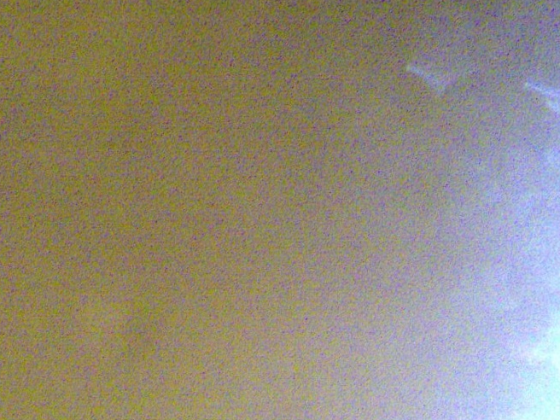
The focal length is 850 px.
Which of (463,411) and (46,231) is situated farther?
(463,411)

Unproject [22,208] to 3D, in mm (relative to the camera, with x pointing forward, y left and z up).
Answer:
(2954, 919, 9)

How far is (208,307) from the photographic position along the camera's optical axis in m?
3.58

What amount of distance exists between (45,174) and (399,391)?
93.0 inches

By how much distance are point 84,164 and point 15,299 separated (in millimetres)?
577

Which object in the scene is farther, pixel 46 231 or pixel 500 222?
pixel 500 222

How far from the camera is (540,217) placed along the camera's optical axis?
5899mm

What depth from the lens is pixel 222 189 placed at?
3.70 meters

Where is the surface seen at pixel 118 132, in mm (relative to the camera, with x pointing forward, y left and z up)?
(3322, 636, 291)

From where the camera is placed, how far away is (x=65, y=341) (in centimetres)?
305

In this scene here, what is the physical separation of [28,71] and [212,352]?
134 centimetres

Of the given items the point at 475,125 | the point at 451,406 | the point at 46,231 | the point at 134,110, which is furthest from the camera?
the point at 475,125

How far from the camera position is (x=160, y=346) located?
336cm

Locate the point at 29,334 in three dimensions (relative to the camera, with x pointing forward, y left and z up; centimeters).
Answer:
(293, 90, -42)

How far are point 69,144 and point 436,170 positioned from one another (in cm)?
245

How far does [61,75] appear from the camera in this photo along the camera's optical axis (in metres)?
3.12

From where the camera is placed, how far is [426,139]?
16.0 ft

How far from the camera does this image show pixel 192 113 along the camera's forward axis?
3.61 meters

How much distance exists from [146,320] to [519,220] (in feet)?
10.3

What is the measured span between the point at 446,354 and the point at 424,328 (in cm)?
26

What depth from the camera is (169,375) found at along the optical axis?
11.1 ft

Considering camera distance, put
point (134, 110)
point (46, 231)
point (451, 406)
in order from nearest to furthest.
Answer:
point (46, 231), point (134, 110), point (451, 406)

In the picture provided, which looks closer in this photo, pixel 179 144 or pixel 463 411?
pixel 179 144
